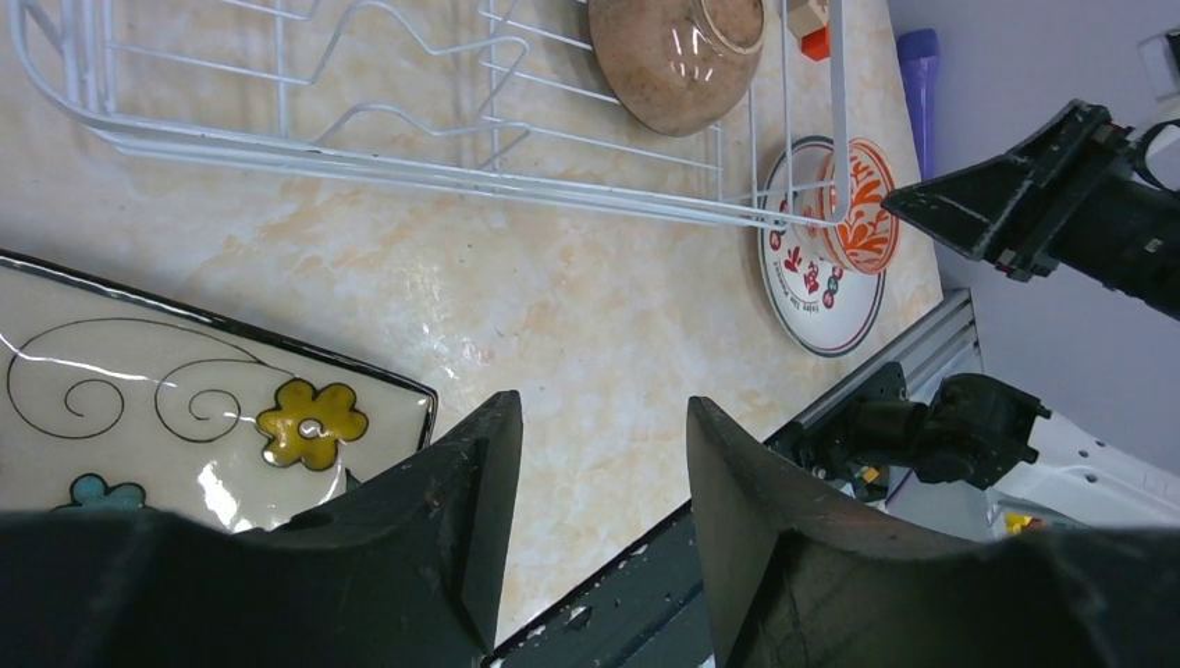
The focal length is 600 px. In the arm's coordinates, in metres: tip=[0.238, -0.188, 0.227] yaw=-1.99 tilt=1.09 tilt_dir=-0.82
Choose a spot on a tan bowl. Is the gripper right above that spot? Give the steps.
Tan bowl: pixel (678, 48)
Spot straight below the gripper: (371, 397)
Offset right in the image ≈ 0.151 m
Offset up in the image ≈ 0.207 m
Image right, in the arm's axes = (cos(yaw), sin(yaw)) = (cos(-1.99), sin(-1.99)) = (-0.407, -0.913)
Image up, in the arm's axes = (-sin(yaw), cos(yaw)) = (0.913, -0.407)
Move = offset right · image right + offset up · image up = 0.151 · (-0.407, -0.913) + 0.207 · (0.913, -0.407) = (0.128, -0.222) m
Target = tip + move = (0.238, -0.188) + (0.128, -0.222) = (0.366, -0.410) m
Length of the move = √(0.128² + (-0.222)²) = 0.256 m
Lined up (within 0.02 m)? 0.256 ≥ 0.02, so no
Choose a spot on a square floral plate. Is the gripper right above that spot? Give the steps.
Square floral plate: pixel (182, 414)
Spot straight below the gripper: (371, 397)
Offset right in the image ≈ -0.080 m
Offset up in the image ≈ -0.007 m
Image right, in the arm's axes = (cos(yaw), sin(yaw)) = (cos(-1.99), sin(-1.99)) = (-0.407, -0.913)
Image up, in the arm's axes = (-sin(yaw), cos(yaw)) = (0.913, -0.407)
Move = offset right · image right + offset up · image up = -0.080 · (-0.407, -0.913) + (-0.007) · (0.913, -0.407) = (0.026, 0.076) m
Target = tip + move = (0.238, -0.188) + (0.026, 0.076) = (0.264, -0.112) m
Length of the move = √(0.026² + 0.076²) = 0.080 m
Lined up (within 0.02 m)? 0.080 ≥ 0.02, so no
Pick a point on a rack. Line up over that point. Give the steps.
Rack: pixel (522, 132)
Spot straight below the gripper: (371, 397)
Offset right in the image ≈ 0.090 m
Offset up in the image ≈ 0.166 m
Image right, in the arm's axes = (cos(yaw), sin(yaw)) = (cos(-1.99), sin(-1.99)) = (-0.407, -0.913)
Image up, in the arm's axes = (-sin(yaw), cos(yaw)) = (0.913, -0.407)
Move = offset right · image right + offset up · image up = 0.090 · (-0.407, -0.913) + 0.166 · (0.913, -0.407) = (0.115, -0.150) m
Target = tip + move = (0.238, -0.188) + (0.115, -0.150) = (0.353, -0.338) m
Length of the move = √(0.115² + (-0.150)²) = 0.189 m
Lined up to begin with (within 0.02 m)? 0.189 ≥ 0.02, so no
